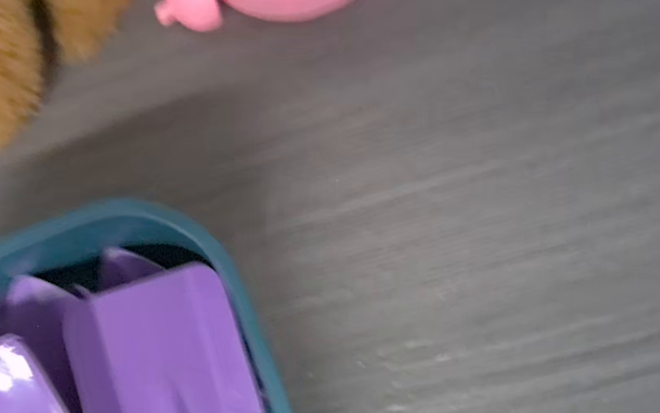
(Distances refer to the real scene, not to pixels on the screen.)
Prompt: For the log: distance between pixel (41,120) and pixel (492,347)? Round it. Write numbers in words.
Response: Twenty-four centimetres

Prompt: Camera distance of pixel (562,215)? Round it. Write numbers in words.
Response: Twenty-eight centimetres

Prompt: From the viewpoint of this shot, is pixel (241,239) under 20 centimetres away? (Y/N)
Response: N

